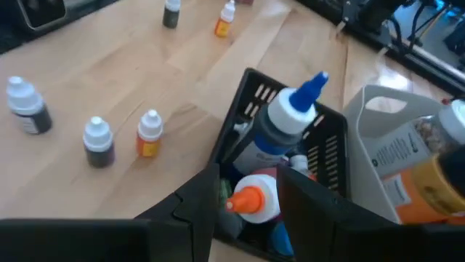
Tap the blue nozzle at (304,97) on its left side, camera view. Does the blue nozzle end up farther or closer, relative to the small dark bottle at (99,146)?

farther

Suppose wrapping paper unrolled sideways across the frame reached the blue nozzle first and the small dark bottle at (99,146) second. Which edge, left or right, did it start at?

right

A graduated filter darkens the photo progressively toward its bottom edge. Which of the small dark bottle at (99,146) or the blue nozzle gets darkened more?

the small dark bottle

Tearing strips off a print of this image starting at its bottom, which of the blue nozzle or the small dark bottle at (99,146) is torn away first?

the small dark bottle

